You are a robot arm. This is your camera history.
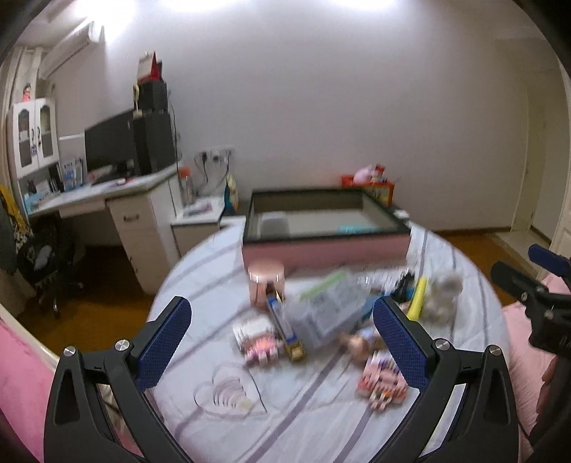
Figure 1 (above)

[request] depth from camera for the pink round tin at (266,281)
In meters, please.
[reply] ~0.248 m
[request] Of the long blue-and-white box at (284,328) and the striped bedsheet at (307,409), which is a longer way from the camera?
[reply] the long blue-and-white box
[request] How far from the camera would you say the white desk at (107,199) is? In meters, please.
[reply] ~0.905 m
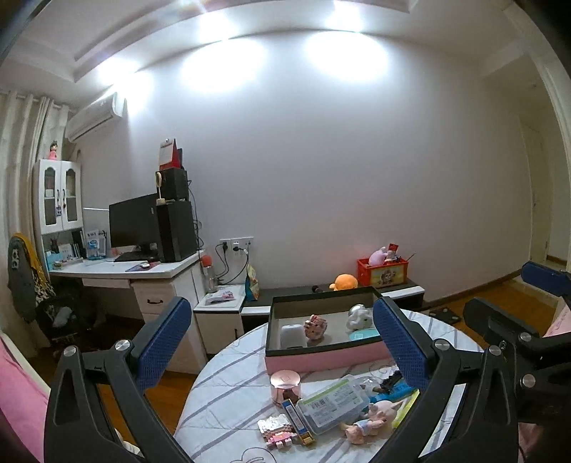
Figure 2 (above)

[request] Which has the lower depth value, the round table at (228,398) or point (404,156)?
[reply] the round table at (228,398)
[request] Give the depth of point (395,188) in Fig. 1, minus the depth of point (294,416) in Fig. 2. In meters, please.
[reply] 1.300 m
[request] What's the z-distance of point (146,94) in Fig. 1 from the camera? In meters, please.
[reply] ~0.883 m
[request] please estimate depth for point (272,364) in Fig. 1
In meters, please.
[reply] ~0.194 m
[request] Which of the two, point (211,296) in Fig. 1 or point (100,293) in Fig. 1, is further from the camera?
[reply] point (100,293) in Fig. 1
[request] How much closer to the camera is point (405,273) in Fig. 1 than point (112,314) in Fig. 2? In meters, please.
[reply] 1.439 m
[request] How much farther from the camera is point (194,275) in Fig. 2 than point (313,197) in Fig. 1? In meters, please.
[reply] 0.788 m
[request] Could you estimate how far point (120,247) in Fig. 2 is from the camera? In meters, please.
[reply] ~1.518 m
